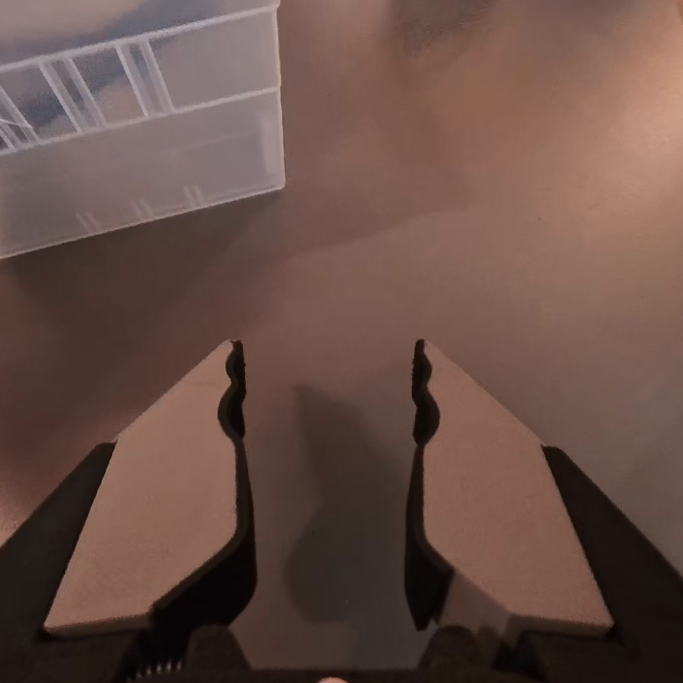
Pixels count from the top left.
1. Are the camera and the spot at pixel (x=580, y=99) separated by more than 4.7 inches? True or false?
True.
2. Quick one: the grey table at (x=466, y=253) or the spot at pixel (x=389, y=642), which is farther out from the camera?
Between the spot at pixel (x=389, y=642) and the grey table at (x=466, y=253), the one lying at greater depth is the grey table at (x=466, y=253).
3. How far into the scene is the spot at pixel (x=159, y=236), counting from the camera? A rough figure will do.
The depth of the spot at pixel (x=159, y=236) is 21 centimeters.
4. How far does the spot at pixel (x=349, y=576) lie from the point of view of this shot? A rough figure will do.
Measured from the camera, the spot at pixel (x=349, y=576) is 15 centimeters away.
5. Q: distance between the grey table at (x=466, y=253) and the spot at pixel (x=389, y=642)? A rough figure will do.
The Euclidean distance from the grey table at (x=466, y=253) to the spot at pixel (x=389, y=642) measures 15 centimeters.
